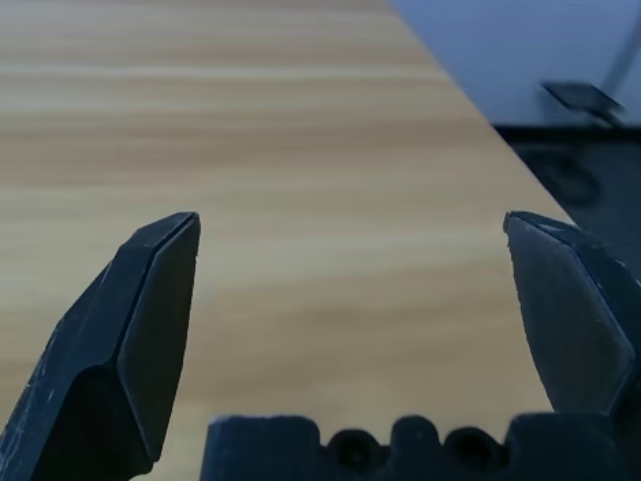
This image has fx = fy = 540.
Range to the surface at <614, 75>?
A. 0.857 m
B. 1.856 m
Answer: B
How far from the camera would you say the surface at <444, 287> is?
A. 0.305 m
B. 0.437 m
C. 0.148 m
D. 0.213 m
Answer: A
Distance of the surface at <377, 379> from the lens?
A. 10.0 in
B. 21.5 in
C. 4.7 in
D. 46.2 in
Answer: A
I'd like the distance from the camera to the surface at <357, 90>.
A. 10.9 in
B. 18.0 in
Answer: B
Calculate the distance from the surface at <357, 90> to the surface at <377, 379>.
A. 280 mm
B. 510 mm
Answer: A
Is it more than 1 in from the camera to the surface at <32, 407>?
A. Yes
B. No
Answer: A
